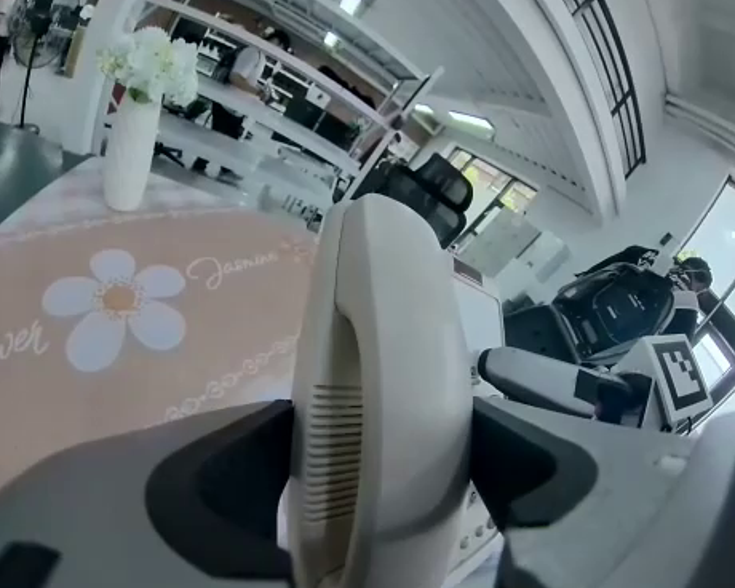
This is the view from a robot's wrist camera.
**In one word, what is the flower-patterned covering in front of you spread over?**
Table

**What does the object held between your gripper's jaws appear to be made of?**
It appears to be made of hard, off-white plastic.

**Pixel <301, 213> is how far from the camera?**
Roughly 2.54 meters.

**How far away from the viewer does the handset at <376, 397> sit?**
Roughly 0.07 meters.

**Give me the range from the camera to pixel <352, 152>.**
Roughly 2.00 meters.

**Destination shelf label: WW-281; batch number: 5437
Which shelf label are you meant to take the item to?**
The item should go to the shelf labelled WW-281.

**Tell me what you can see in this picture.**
A gripper holds an off-white telephone handset near a table with a pink floral covering and a white vase of flowers, in a bright room with people in the background.

